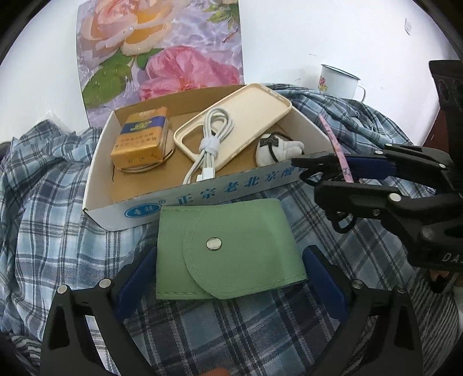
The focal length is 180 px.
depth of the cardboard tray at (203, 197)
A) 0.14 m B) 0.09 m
A

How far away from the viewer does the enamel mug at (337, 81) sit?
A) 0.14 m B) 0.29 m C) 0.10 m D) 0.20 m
B

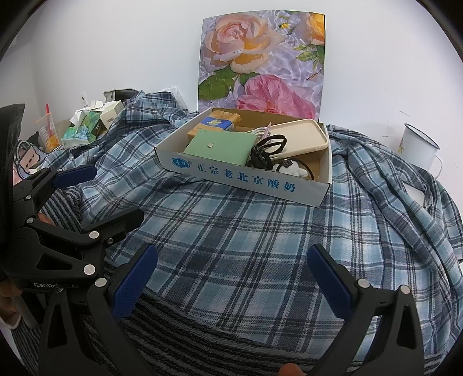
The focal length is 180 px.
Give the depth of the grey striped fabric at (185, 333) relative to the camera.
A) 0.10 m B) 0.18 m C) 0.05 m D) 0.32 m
A

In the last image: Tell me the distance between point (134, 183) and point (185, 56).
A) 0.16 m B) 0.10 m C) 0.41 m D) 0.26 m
C

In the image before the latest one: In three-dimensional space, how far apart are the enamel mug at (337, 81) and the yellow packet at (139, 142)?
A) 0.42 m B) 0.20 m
A

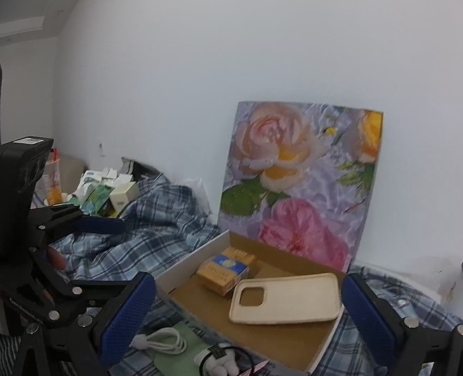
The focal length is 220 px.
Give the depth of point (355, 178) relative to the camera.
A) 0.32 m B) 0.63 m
A

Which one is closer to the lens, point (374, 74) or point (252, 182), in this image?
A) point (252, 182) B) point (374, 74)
B

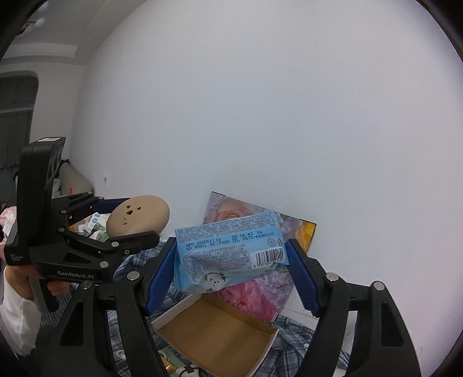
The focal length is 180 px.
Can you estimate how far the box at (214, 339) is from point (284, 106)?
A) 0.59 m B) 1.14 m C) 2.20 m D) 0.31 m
A

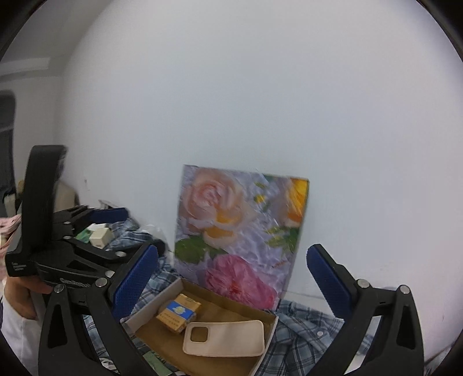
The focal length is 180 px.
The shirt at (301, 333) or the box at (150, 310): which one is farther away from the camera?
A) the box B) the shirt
A

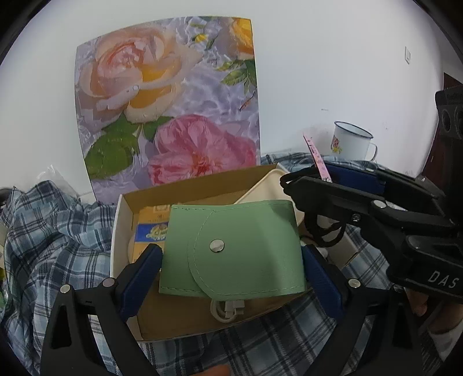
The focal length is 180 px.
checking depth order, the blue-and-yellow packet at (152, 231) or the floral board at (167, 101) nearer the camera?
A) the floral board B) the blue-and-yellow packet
B

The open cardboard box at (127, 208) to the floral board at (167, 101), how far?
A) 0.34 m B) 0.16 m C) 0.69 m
B

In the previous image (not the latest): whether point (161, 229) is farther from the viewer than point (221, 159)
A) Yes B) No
A

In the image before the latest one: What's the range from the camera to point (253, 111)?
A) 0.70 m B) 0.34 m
B

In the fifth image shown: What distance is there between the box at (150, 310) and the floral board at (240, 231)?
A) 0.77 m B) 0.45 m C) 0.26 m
C

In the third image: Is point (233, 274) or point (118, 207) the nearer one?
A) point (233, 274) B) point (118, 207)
A

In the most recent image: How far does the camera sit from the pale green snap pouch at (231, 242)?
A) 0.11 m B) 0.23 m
A

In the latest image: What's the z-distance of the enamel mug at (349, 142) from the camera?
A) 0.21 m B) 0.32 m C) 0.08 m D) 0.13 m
B

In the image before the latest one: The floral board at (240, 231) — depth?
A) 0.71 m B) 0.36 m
B

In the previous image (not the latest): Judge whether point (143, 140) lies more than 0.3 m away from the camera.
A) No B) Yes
B

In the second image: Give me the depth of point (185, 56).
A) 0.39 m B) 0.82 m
A

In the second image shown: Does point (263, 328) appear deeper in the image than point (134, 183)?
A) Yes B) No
B

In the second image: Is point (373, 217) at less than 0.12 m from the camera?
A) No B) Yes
A

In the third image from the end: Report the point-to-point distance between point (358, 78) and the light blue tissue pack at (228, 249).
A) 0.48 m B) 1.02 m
A

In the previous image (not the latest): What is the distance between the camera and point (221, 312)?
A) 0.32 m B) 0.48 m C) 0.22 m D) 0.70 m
A

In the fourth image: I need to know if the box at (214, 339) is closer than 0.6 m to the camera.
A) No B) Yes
B

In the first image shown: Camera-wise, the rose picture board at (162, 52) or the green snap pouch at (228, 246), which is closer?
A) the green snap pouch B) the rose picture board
A

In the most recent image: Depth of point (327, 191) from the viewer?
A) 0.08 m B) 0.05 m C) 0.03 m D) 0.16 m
A

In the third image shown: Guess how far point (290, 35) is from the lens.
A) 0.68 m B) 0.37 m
B

